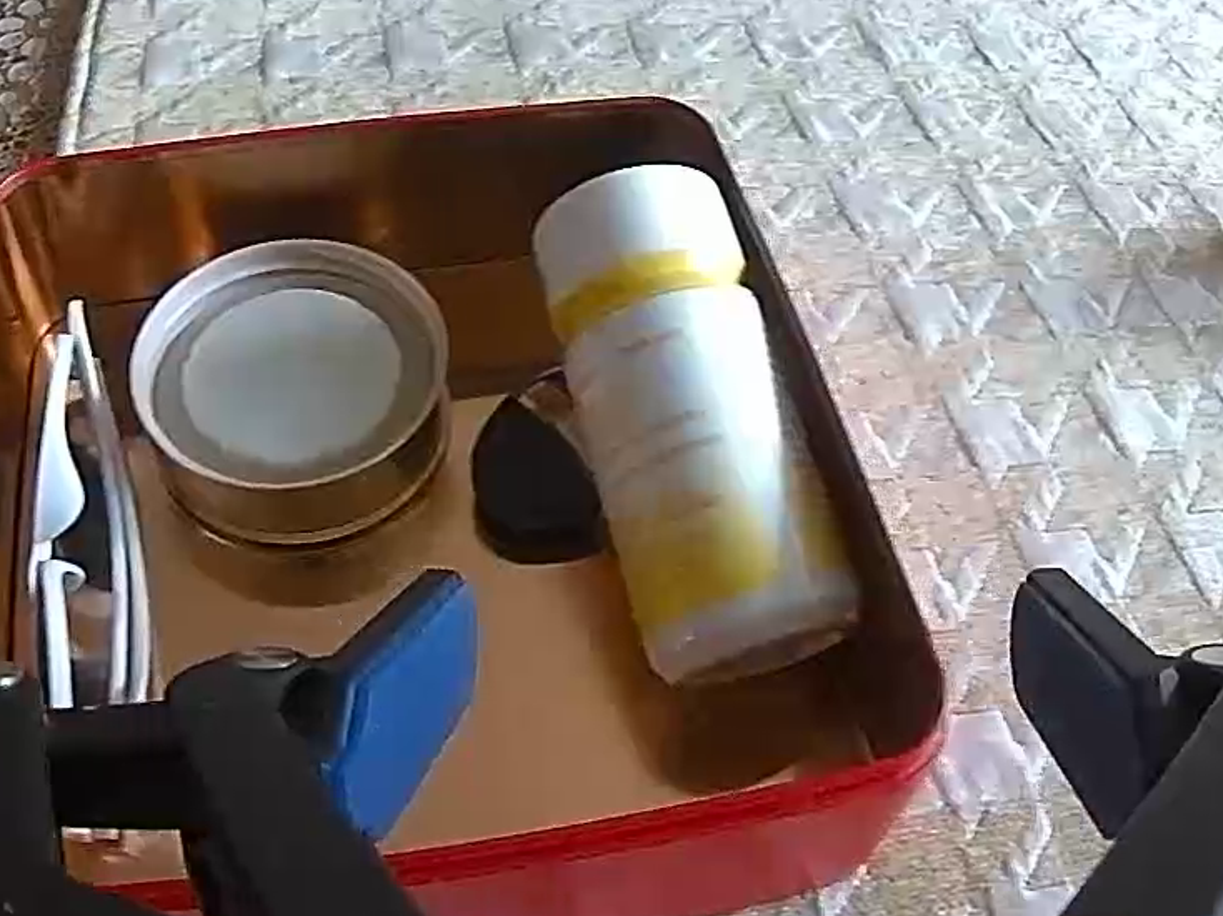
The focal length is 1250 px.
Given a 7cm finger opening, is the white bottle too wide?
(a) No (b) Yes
a
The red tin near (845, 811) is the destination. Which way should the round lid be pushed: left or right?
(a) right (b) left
a
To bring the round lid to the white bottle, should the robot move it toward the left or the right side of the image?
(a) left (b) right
b
